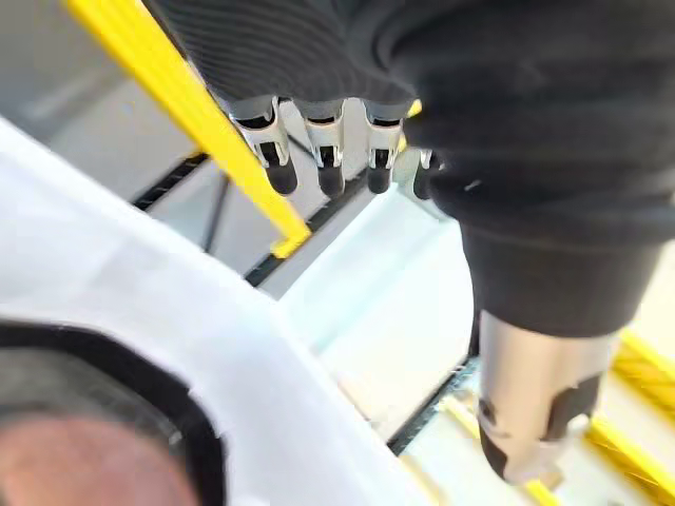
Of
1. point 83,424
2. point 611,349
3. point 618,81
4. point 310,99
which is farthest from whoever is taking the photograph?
point 83,424

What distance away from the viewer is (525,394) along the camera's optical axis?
72 mm

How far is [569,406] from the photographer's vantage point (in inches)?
2.77

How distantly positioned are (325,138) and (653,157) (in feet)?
0.435

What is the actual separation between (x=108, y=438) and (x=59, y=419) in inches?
0.76

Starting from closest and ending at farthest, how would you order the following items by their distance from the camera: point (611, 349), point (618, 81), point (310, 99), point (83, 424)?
point (618, 81)
point (611, 349)
point (310, 99)
point (83, 424)

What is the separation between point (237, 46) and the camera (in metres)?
0.073

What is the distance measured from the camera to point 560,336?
0.203 feet

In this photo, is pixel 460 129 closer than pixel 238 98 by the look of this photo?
Yes

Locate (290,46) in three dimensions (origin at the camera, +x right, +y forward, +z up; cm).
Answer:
(-1.2, 7.0, 4.8)

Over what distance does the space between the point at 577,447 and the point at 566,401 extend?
144.6 centimetres

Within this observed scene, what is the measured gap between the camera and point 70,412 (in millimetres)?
133

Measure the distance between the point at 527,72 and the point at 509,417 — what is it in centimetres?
7.0

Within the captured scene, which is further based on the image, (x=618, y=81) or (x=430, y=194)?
(x=430, y=194)

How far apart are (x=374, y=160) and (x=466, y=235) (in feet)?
0.401

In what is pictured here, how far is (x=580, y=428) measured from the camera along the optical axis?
0.075 m

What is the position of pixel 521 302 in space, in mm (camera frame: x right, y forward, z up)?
(33, 62, -5)

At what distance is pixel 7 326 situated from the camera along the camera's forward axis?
0.140 meters

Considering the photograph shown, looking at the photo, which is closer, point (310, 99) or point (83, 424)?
point (310, 99)

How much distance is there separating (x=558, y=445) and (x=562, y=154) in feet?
0.217

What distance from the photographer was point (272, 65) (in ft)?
0.253

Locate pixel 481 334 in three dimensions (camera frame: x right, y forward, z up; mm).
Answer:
(31, 77, -14)

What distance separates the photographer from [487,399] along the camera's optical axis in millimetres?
81
